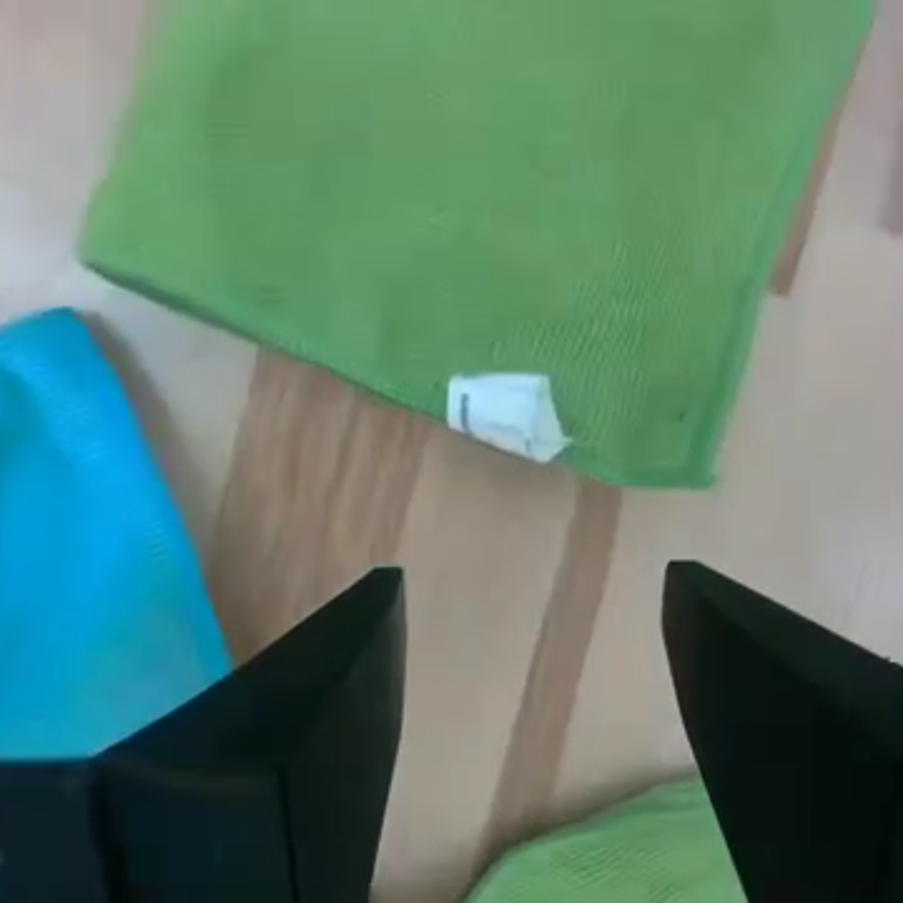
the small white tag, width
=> 2 centimeters.
